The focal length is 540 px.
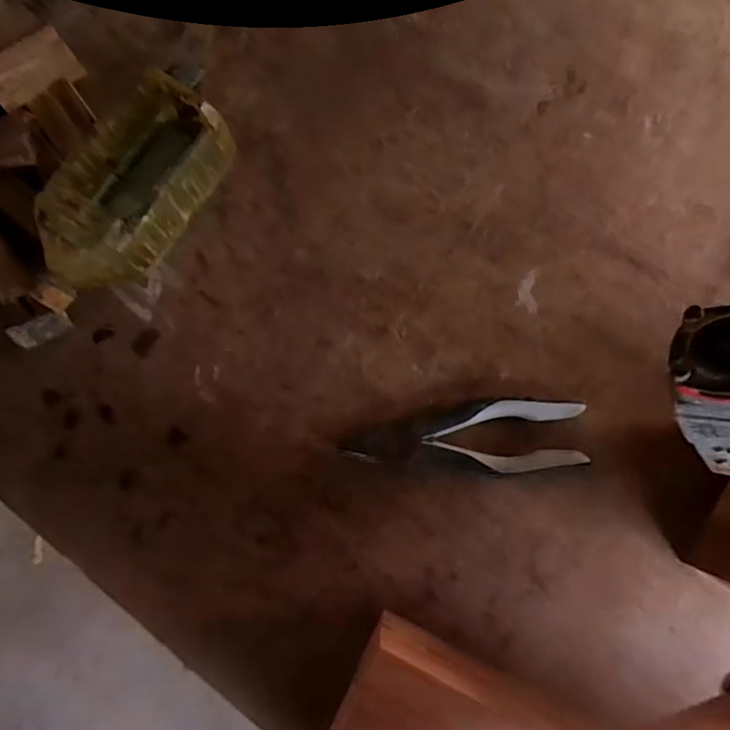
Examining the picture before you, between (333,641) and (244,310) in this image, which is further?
(244,310)

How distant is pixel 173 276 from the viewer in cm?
48.1

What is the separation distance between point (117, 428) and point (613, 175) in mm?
485

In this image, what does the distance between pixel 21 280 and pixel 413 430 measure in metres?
0.358

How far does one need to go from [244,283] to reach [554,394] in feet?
0.933

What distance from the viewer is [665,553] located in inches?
16.79

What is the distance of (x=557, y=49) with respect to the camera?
0.484 m

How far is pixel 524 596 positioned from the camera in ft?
1.399

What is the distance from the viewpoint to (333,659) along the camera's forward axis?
42.5 cm

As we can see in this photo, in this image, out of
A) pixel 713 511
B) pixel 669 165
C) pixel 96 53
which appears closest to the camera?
pixel 713 511

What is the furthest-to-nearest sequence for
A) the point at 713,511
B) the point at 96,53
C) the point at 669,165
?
the point at 96,53 → the point at 669,165 → the point at 713,511

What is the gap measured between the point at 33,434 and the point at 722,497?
56.7 centimetres

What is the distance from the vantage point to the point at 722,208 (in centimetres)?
46.0

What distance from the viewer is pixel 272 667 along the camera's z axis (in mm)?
436

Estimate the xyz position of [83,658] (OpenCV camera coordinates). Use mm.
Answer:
(-582, 607, 1109)

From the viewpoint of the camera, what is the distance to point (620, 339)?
45.3 cm

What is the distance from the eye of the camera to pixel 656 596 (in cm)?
42.1

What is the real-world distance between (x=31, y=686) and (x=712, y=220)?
140.4 centimetres

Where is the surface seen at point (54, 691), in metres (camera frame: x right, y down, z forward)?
(-0.638, 0.670, 1.101)

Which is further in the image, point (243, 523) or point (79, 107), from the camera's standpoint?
point (79, 107)

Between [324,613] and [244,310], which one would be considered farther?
[244,310]

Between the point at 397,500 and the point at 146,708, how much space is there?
3.415ft

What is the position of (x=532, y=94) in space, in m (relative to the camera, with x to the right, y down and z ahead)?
(0.151, -0.243, 0.482)
